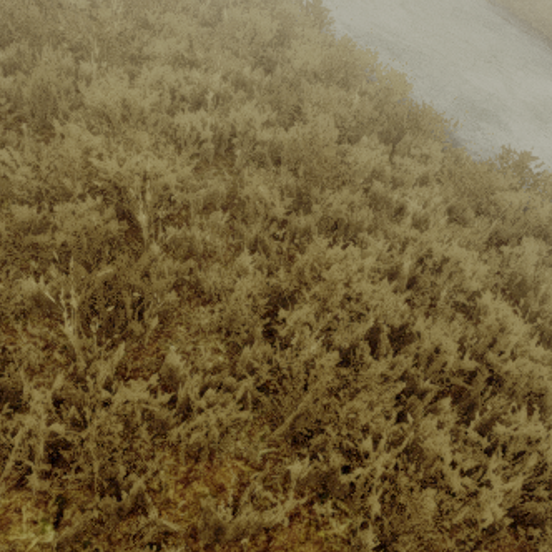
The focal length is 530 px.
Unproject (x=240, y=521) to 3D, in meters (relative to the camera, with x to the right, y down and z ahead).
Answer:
(-0.18, 1.29, 2.80)

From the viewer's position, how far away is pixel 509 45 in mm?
12430

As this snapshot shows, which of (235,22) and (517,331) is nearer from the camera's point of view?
(517,331)

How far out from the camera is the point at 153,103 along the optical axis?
515 centimetres

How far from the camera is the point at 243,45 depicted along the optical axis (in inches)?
271

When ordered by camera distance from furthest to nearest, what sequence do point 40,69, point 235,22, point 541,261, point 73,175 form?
point 235,22, point 541,261, point 40,69, point 73,175

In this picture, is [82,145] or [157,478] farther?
[82,145]

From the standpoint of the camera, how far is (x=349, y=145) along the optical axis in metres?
6.13

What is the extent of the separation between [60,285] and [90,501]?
1.41 metres

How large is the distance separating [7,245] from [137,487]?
195 cm

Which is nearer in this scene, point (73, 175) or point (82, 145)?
point (82, 145)

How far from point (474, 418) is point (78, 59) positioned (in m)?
5.53

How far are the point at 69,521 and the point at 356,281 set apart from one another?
8.06 feet

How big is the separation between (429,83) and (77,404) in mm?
8192

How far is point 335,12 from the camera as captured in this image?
10.3 m

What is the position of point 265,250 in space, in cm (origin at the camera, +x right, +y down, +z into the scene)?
(-7, -22, 475)

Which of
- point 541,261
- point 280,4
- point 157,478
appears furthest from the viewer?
point 280,4

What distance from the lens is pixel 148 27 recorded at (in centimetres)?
672

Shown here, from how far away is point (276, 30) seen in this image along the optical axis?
7675mm

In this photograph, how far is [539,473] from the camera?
3499mm

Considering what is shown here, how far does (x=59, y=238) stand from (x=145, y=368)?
1.00 m

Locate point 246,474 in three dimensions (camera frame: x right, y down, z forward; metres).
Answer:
(-0.17, 1.24, 3.32)

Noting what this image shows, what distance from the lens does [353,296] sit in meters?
4.00
